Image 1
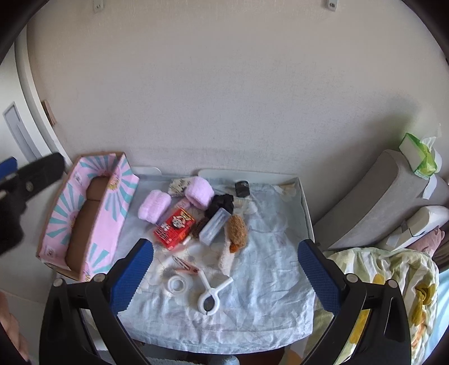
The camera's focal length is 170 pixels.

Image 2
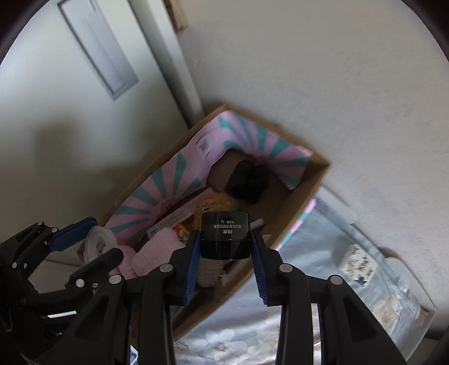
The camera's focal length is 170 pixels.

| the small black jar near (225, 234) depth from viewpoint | 104mm |
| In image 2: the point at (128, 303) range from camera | 55mm |
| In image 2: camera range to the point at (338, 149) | 166mm |
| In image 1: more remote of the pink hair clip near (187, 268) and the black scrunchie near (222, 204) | The black scrunchie |
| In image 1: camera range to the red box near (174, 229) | 318mm |
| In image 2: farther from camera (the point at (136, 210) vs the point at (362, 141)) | The point at (136, 210) |
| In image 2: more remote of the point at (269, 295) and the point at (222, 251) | The point at (222, 251) |
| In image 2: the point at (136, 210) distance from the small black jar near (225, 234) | 162mm |
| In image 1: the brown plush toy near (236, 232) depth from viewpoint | 303mm |
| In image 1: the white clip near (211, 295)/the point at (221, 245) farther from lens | The point at (221, 245) |
